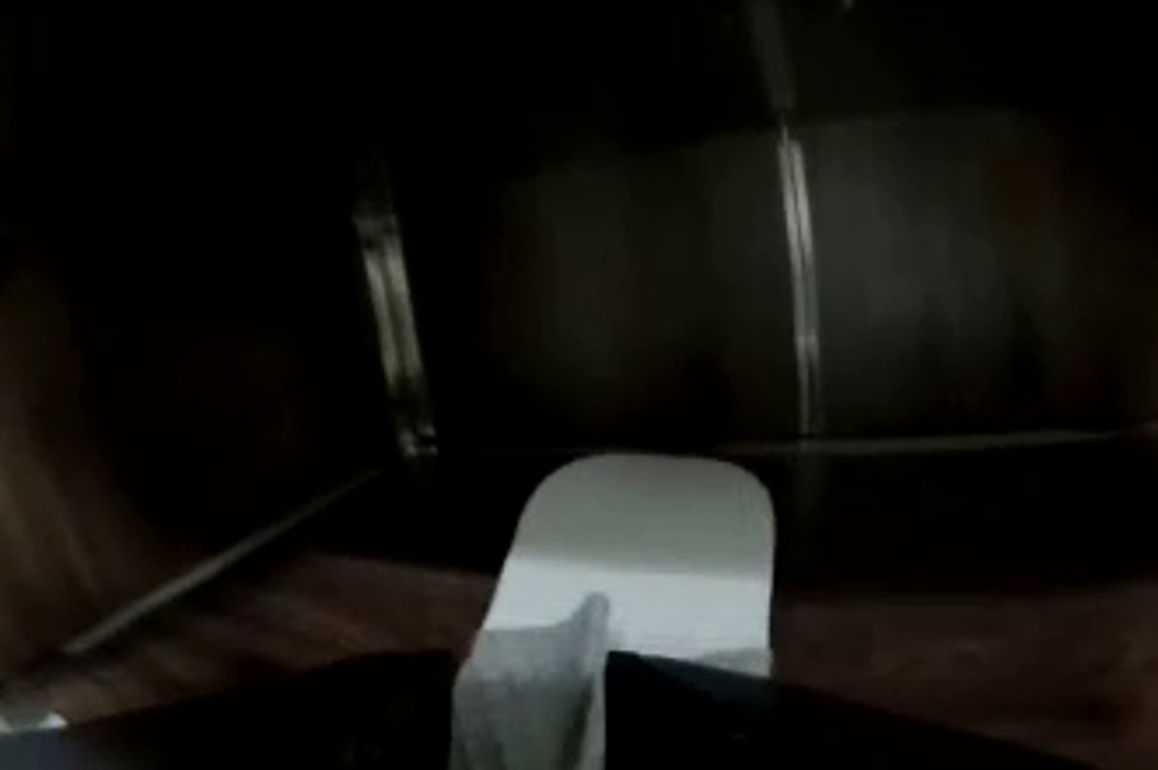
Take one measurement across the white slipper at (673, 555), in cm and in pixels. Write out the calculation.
Real size ≈ 10.6 cm
Edge pixels: (517, 530), (772, 572)
Apparent size = √((772 - 517)² + (572 - 530)²) = 258 px
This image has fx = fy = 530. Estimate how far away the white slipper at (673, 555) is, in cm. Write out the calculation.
Distance from the camera = focal length · real size / apparent size = 530 · 10.6 / 258 = 21.8 cm
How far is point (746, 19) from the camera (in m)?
0.307
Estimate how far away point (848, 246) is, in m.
0.329
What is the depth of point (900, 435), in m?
0.341
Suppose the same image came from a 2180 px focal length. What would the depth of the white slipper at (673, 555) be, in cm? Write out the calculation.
Distance from the camera = focal length · real size / apparent size = 2180 · 10.6 / 258 = 89.6 cm
